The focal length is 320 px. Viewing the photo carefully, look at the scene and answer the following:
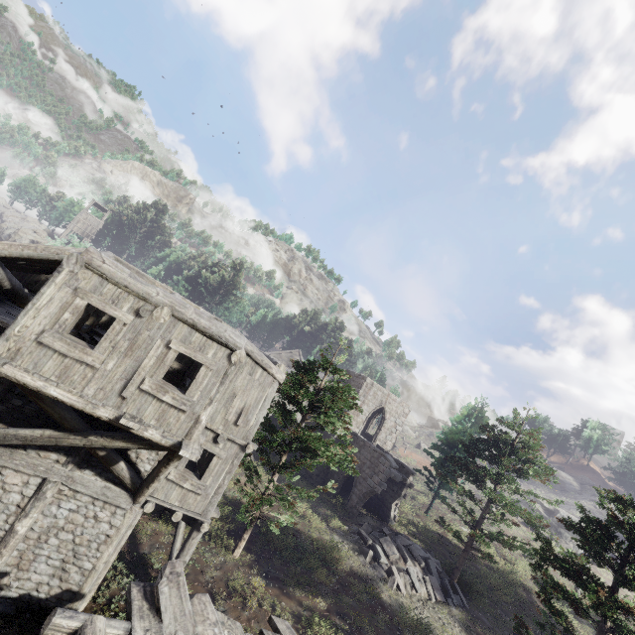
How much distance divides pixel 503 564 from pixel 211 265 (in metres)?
50.6

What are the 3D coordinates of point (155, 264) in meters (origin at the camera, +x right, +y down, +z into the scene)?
(-33.12, -10.84, 64.81)

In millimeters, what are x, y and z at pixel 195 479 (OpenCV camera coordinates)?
(-4064, 5425, 10617)

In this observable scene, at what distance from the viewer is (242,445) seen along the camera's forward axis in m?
11.2

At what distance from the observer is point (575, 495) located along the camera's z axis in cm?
6353

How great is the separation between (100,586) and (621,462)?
3858 inches

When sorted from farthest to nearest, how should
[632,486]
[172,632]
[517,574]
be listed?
[632,486], [517,574], [172,632]

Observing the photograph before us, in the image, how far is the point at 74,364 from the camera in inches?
292

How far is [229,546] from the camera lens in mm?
14367

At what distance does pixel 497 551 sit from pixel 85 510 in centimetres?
3196

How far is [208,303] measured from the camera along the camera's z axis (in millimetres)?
51469

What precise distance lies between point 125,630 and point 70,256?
282 inches

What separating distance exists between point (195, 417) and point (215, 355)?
1686mm

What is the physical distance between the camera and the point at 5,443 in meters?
8.11

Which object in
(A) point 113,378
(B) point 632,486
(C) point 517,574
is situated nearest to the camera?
(A) point 113,378

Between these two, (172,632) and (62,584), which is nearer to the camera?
(172,632)

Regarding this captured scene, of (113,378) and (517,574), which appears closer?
(113,378)

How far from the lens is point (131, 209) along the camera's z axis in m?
64.7

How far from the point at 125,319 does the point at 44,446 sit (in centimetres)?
477

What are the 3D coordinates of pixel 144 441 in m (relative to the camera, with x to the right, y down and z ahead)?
(-4.52, 3.22, 8.28)

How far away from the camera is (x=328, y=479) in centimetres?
2594

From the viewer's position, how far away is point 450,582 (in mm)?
18672

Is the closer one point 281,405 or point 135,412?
point 135,412
